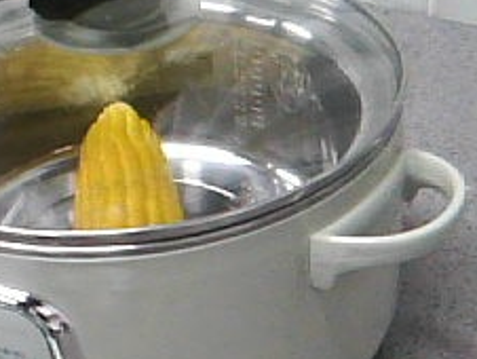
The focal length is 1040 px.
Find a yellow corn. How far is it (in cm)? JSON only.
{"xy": [125, 184], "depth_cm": 46.2}
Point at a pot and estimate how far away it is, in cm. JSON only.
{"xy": [159, 347], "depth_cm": 38.3}
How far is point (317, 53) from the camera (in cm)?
47.6
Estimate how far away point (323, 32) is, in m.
0.476
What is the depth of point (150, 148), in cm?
49.6
